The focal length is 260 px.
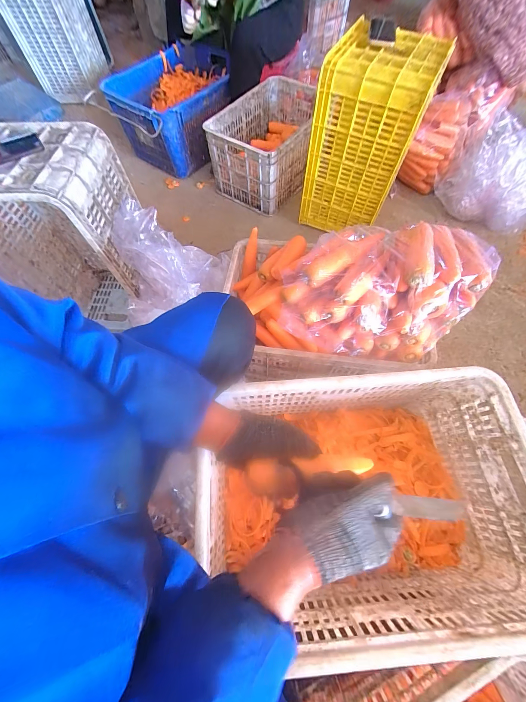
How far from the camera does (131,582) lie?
21.3 centimetres

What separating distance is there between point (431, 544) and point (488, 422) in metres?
0.318

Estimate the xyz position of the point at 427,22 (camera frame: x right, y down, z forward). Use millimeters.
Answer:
(664, -1323, 1060)

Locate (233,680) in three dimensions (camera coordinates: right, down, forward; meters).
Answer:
(-0.021, 0.240, 0.192)

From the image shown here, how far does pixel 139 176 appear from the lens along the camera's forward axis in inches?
52.88

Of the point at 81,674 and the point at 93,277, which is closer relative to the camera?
the point at 81,674

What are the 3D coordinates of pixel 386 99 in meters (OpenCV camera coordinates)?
(0.338, -0.689, 0.721)

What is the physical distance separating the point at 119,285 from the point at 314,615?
43.61 inches

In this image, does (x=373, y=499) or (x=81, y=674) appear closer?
(x=81, y=674)

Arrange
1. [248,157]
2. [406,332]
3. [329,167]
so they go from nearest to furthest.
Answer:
1. [406,332]
2. [329,167]
3. [248,157]

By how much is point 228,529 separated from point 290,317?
0.492m

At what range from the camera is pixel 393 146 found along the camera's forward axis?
79.1 cm

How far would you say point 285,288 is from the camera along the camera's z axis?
59.4cm

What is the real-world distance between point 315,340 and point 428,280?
0.745 feet

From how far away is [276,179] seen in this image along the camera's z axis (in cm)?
110.2

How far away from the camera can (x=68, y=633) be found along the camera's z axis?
156 mm

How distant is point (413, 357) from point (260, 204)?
95.6 cm

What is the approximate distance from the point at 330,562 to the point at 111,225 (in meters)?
0.808

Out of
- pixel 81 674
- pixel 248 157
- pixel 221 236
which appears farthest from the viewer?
pixel 221 236

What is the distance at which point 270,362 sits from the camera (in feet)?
2.283

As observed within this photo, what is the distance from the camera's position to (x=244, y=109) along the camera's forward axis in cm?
112.6

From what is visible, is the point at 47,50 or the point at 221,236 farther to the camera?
the point at 47,50

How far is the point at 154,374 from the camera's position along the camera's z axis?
0.332 m
